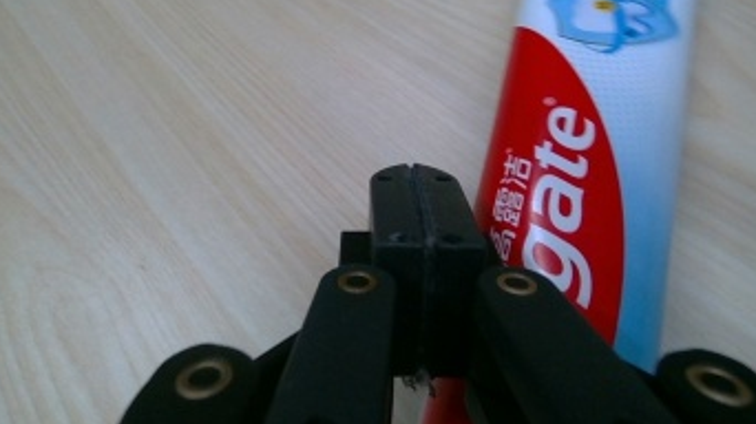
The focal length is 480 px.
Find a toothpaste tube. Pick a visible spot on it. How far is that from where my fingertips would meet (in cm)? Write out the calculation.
Where the fingertips would meet: at (399, 195), depth ≈ 11.2 cm
Toothpaste tube: at (578, 184), depth ≈ 11.2 cm
Ahead = object depth - fingertip depth = 11.2 - 11.2 = 0.0 cm
Right of the fingertips ≈ 4.2 cm
Down from the fingertips ≈ -0.3 cm
Total distance = √(ahead² + right² + down²) = √(0.0² + 4.2² + (-0.3)²) = 4.2 cm
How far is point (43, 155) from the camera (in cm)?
16.2
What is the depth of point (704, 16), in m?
0.14
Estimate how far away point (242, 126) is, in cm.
15.4
